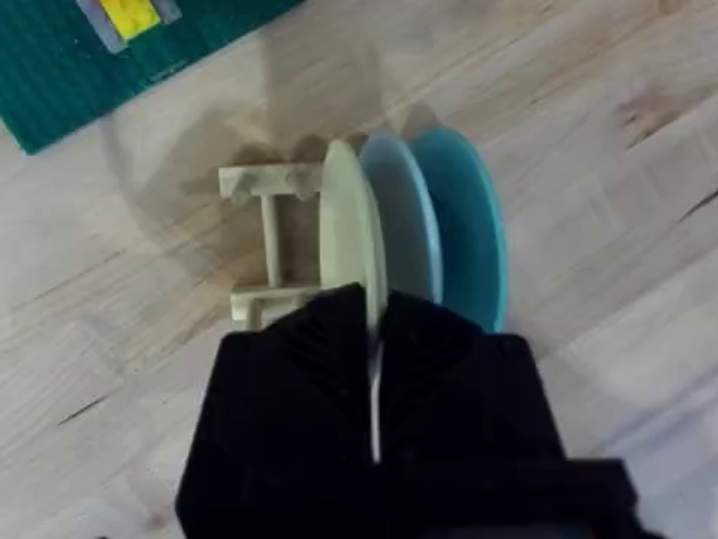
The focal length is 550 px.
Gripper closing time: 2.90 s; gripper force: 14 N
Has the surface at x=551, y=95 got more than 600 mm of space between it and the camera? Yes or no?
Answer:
no
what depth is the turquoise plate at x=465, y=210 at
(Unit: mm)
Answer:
approx. 214 mm
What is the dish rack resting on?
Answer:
The dish rack is resting on a wooden surface.
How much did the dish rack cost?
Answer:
I can't tell the dish rack's price from the photo.
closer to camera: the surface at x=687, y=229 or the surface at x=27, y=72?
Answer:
the surface at x=27, y=72
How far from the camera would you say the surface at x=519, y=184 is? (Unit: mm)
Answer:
approx. 322 mm
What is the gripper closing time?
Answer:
The gripper closing time is 2.90 s.
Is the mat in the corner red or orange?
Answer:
Green
